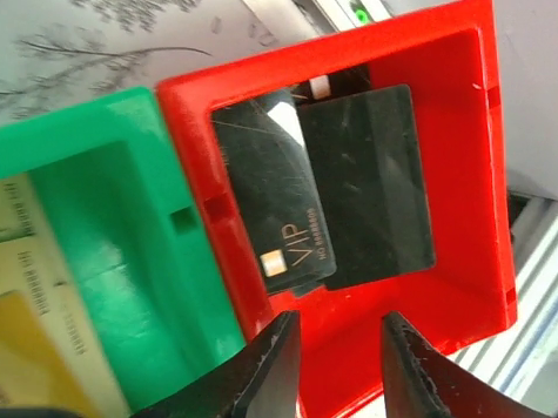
**Is 6 cm more than the distance from the fingertips to the dark card at pixel (360,127)? Return a boolean.**
False

